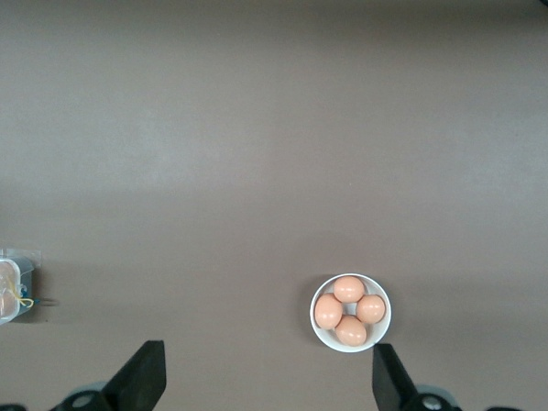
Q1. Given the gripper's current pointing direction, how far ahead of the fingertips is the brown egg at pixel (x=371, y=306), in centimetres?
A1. 34.2 cm.

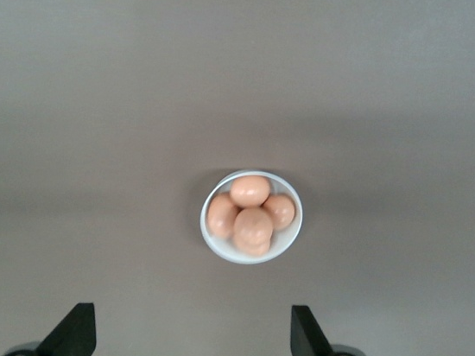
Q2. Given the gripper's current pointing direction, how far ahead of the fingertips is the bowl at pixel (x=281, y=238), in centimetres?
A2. 24.2 cm.

